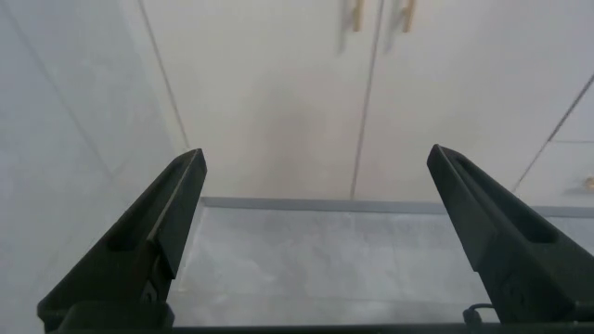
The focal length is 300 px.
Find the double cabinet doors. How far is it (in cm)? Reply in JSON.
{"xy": [277, 93], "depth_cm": 56.6}
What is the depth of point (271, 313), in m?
0.688
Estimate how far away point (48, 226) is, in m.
0.380
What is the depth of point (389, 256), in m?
0.771
